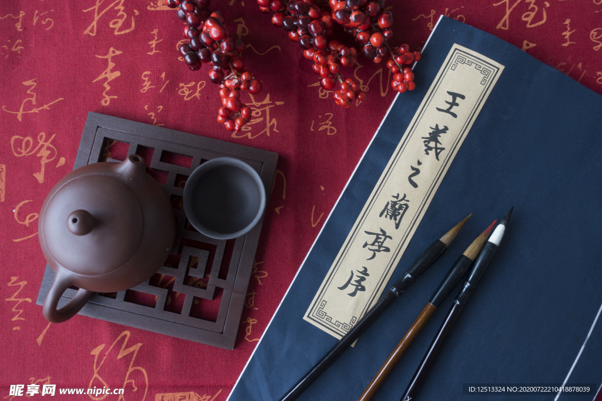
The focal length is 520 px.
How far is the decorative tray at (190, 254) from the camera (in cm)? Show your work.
Edges: (184, 132), (139, 328)
Physical span ≈ 14.2 cm
Span in the image = √((184 - 139)² + (328 - 132)²) = 201 px
Depth = focal length · physical span / span in the image = 520 · 14.2 / 201 = 36.7 cm
